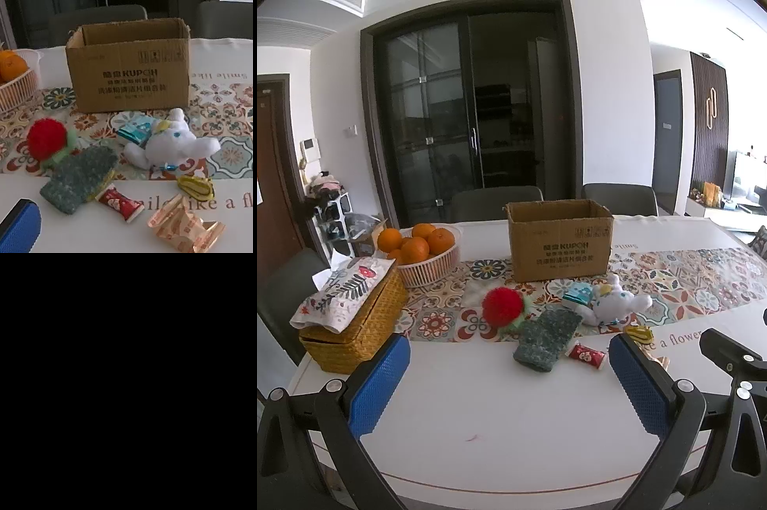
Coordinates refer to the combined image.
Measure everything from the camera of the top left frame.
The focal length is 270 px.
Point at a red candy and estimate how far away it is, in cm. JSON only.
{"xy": [121, 204], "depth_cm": 36.5}
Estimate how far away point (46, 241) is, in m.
0.337
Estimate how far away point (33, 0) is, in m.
1.699
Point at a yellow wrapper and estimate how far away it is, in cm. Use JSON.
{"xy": [195, 185], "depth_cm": 39.3}
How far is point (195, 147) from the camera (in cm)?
39.1
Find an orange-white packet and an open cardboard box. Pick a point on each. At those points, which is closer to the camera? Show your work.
Orange-white packet: pixel (188, 230), depth ≈ 31.2 cm
Open cardboard box: pixel (129, 64), depth ≈ 49.5 cm
Depths: 31.2 < 49.5
Closer to the camera: orange-white packet
